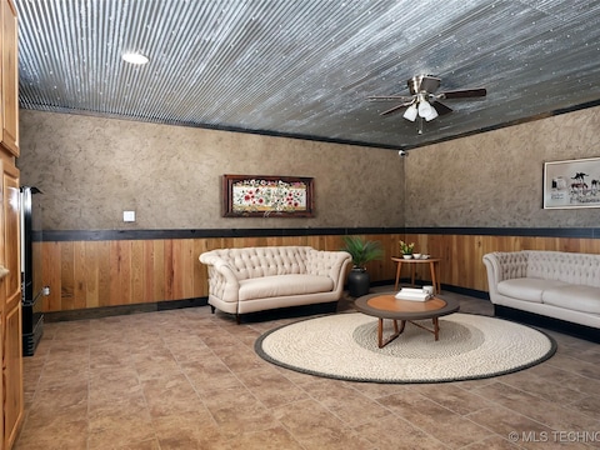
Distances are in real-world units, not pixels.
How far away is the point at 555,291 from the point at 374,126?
3141 millimetres

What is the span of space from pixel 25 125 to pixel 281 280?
344 centimetres

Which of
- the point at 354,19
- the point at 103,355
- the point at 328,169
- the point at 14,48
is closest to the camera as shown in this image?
the point at 14,48

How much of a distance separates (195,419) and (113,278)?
322 centimetres

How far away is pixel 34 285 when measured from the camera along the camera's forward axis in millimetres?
4128

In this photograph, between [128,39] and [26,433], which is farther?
[128,39]

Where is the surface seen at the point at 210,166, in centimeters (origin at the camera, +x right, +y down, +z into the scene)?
(-124, -81, 565)

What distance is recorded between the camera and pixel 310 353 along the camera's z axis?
3512mm

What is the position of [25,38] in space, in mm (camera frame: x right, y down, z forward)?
(-2036, -1387, 3015)

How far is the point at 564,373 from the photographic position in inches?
119

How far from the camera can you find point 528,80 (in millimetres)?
3999

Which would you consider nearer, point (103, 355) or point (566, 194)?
point (103, 355)

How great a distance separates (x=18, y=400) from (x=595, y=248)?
557 centimetres

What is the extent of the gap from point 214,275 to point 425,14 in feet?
11.5

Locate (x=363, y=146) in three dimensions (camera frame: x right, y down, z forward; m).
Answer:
(1.08, -1.34, 6.95)

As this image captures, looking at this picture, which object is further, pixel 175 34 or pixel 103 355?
pixel 103 355

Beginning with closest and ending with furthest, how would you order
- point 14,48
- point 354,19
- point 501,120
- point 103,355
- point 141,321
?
point 14,48 < point 354,19 < point 103,355 < point 141,321 < point 501,120

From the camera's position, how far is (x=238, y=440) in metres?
2.15

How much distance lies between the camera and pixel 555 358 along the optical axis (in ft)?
11.0

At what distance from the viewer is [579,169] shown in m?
4.86

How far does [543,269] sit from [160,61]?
479 cm

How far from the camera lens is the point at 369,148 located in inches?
276

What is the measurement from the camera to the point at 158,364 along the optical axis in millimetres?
3302
